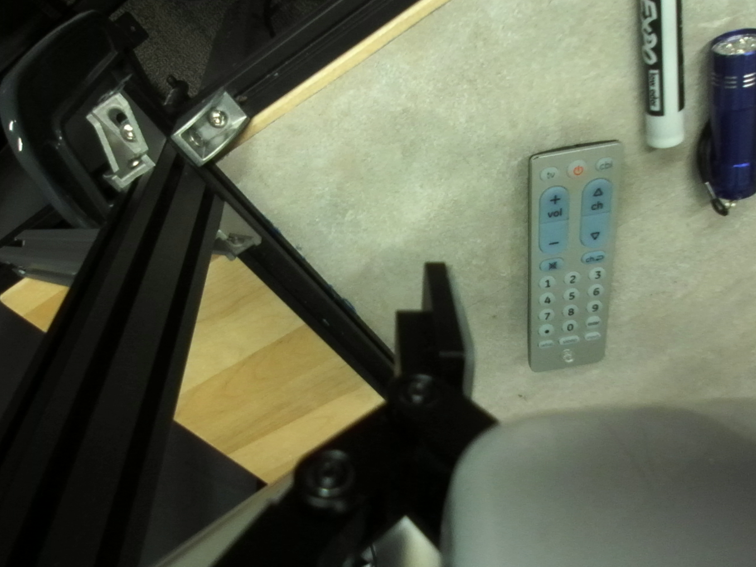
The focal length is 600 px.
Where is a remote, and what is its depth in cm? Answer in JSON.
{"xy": [575, 257], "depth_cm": 33.5}
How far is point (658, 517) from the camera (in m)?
0.067
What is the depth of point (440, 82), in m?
0.291
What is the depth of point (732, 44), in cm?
28.2
